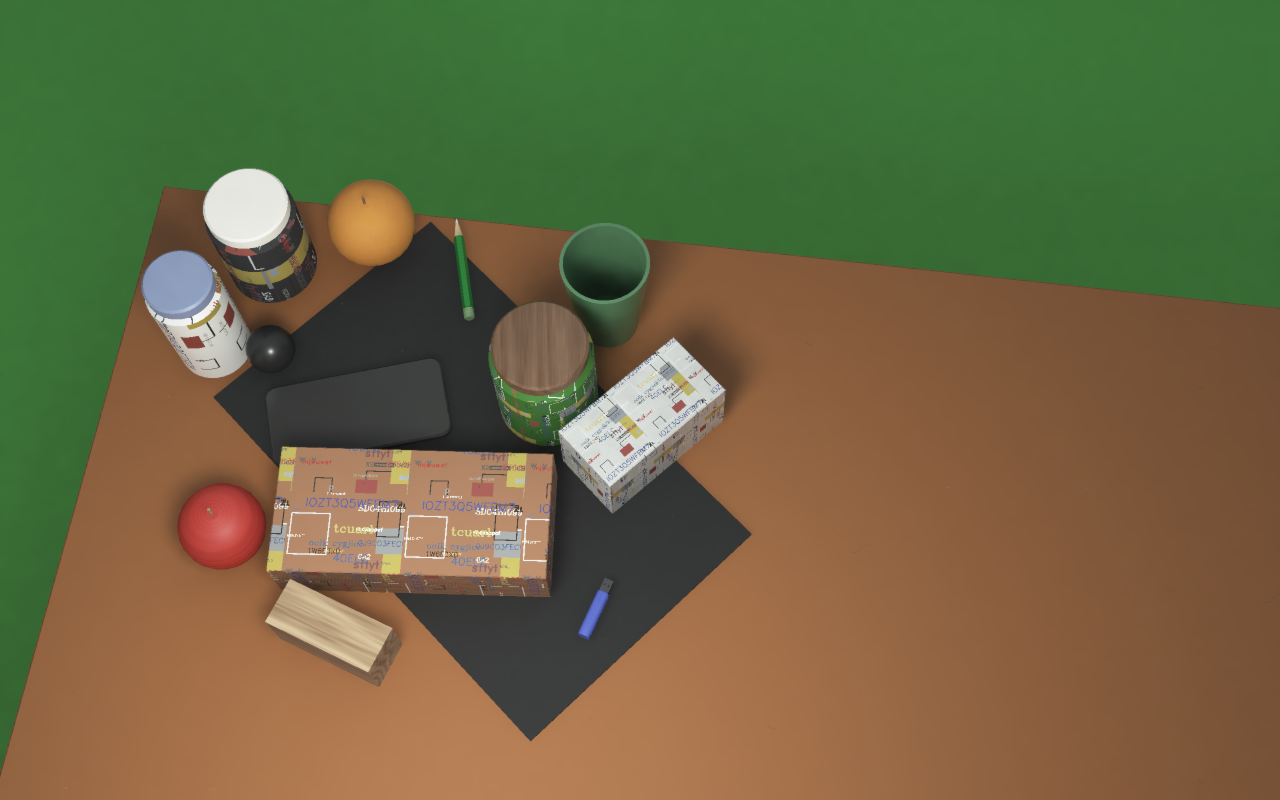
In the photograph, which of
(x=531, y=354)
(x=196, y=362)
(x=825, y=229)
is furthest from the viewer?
(x=825, y=229)

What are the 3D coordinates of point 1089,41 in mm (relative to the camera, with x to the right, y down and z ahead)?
(640, -511, 2282)

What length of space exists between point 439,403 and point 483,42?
1034 mm

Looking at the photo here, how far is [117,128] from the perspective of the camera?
224.7cm

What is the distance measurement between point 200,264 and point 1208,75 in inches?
60.43

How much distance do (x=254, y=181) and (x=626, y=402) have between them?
0.371 metres

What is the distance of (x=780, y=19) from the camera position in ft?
7.556

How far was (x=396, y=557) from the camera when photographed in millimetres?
1296

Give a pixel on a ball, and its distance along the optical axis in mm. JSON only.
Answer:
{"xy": [270, 348], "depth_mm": 1386}

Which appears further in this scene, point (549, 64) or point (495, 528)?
point (549, 64)

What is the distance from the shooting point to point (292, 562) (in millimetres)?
1295

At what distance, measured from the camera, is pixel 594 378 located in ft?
4.388

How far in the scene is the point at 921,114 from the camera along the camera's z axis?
7.345 feet

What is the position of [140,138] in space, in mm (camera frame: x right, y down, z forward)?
(-699, -366, 2240)

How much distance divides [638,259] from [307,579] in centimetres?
38.4

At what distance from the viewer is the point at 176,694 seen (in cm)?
131.4

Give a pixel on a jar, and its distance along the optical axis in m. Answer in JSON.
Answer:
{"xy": [542, 370], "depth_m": 1.285}

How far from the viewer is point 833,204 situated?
7.171 ft

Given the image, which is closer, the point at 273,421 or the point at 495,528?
the point at 495,528
